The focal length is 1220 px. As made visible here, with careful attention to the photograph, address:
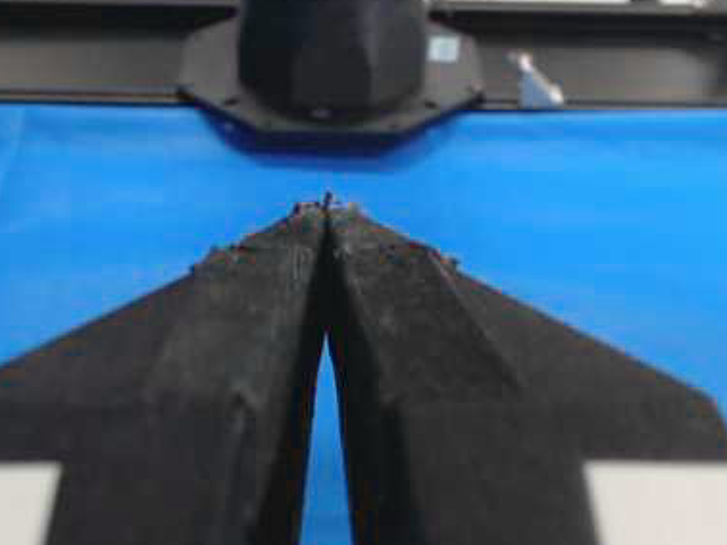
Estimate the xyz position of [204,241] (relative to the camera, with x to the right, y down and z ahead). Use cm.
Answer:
(-8.7, -1.7, 67.1)

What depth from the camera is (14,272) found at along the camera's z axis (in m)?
0.642

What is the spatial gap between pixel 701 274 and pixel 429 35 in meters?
0.306

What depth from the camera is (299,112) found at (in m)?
0.767

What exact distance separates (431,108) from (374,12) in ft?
0.256

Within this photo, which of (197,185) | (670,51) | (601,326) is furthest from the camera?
(670,51)

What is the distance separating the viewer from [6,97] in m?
0.808

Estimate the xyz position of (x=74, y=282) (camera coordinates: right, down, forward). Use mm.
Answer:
(-152, 5, 637)

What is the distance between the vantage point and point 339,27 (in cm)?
73.8

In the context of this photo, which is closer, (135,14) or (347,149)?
(347,149)

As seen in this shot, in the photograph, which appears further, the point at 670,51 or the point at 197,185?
the point at 670,51

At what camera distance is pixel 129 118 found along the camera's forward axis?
784 mm

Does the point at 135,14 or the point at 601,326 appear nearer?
the point at 601,326

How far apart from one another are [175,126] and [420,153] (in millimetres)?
158

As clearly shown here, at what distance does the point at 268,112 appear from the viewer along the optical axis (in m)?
0.767

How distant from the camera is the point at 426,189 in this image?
72.2 cm

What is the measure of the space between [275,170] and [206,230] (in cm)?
7.5

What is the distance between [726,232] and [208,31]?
0.393 meters

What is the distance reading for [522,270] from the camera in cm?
65.6

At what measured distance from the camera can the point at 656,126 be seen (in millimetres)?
779

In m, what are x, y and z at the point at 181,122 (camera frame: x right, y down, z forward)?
(-0.117, -0.097, 0.783)

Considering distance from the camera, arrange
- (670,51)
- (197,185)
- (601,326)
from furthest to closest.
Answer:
(670,51), (197,185), (601,326)

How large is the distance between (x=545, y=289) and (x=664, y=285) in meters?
0.063
